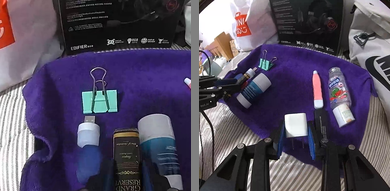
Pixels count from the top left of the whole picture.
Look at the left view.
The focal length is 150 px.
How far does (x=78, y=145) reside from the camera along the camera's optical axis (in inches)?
6.31

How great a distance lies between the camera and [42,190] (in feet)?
0.35

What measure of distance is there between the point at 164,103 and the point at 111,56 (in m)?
0.10

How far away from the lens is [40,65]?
237mm

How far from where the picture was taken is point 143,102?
0.19 metres

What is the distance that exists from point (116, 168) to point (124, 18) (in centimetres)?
22.7

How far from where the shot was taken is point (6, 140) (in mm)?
183

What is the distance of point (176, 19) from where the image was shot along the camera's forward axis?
0.771 ft

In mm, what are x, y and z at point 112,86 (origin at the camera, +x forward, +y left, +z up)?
(212, -23, 12)

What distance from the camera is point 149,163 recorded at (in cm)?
9.7

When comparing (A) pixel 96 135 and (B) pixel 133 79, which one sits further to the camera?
(B) pixel 133 79

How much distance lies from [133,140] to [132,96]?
9.0cm

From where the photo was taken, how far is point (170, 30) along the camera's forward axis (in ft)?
0.83

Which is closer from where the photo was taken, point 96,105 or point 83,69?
point 96,105

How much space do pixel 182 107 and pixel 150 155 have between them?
0.331 feet

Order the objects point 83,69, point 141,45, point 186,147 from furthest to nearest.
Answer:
point 141,45
point 83,69
point 186,147

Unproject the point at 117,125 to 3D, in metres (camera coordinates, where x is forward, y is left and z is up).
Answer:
(0.173, -0.026, -0.034)

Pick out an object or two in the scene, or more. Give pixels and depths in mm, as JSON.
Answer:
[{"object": "fuzzy purple towel", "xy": [155, 79], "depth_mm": 216}, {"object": "white-and-teal plastic tube", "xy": [161, 148], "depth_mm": 116}]
